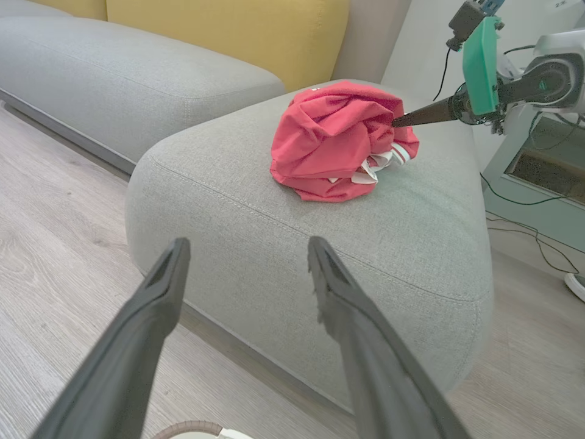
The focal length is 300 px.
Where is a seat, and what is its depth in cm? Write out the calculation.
Position in the image: (246, 182)
Opposite edges: (126, 218), (493, 283)
Size in the image = √((493 - 126)² + (283 - 218)²) = 373 px
Actual size ≈ 53.9 cm
Depth = focal length · actual size / size in the image = 300 · 53.9 / 373 = 43.4 cm
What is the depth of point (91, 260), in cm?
69.0
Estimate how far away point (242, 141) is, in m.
0.490
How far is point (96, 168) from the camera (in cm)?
99.4
